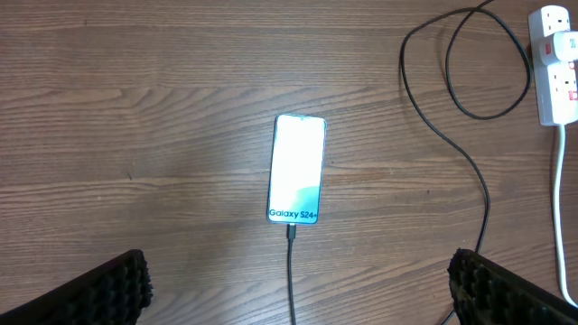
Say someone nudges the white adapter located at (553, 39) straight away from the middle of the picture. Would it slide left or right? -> right
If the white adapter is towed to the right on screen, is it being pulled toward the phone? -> no
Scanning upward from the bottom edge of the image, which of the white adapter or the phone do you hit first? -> the phone
